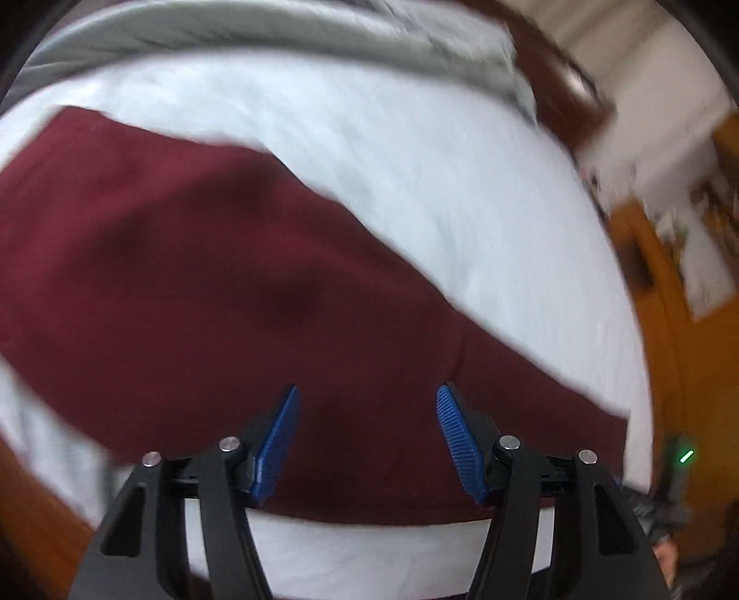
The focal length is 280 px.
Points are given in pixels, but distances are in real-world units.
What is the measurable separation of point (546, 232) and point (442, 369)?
42.7cm

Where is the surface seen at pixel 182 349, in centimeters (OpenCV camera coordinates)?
(-9.6, 1.8, 12.5)

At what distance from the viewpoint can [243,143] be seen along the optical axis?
0.194 metres

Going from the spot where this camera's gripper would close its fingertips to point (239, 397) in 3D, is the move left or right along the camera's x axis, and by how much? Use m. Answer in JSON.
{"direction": "left", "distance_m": 0.064}

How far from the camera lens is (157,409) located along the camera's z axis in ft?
0.352

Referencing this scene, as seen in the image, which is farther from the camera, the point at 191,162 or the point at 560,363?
the point at 560,363

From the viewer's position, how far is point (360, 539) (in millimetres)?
120

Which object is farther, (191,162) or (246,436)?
(191,162)

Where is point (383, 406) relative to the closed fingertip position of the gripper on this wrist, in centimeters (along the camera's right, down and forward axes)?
(1.0, 1.9, 3.1)

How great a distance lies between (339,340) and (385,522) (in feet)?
0.373

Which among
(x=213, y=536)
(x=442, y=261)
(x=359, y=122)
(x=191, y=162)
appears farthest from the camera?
(x=359, y=122)

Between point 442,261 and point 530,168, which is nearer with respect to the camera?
point 442,261

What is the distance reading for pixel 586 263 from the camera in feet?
1.607

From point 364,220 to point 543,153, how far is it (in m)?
1.026

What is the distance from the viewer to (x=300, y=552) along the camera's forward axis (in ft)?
0.341

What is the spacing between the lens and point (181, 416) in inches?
4.42

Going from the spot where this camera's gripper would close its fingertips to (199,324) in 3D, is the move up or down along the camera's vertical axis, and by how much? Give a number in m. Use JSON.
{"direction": "up", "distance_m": 0.030}

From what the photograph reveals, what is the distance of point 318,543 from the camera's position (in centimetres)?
11.0

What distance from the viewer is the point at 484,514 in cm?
15.9

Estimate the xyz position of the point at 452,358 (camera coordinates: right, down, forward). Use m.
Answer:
(0.062, 0.031, 0.200)

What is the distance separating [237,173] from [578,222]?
0.851 metres

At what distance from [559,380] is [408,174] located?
0.983ft

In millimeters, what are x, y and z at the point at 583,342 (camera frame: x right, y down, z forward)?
(327, 41, 337)

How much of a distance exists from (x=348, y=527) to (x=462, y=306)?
7.59 inches

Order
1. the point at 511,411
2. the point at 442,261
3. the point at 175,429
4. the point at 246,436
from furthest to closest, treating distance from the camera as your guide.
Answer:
the point at 442,261 → the point at 511,411 → the point at 175,429 → the point at 246,436

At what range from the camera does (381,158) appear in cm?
28.4

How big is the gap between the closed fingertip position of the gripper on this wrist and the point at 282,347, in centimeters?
5.3
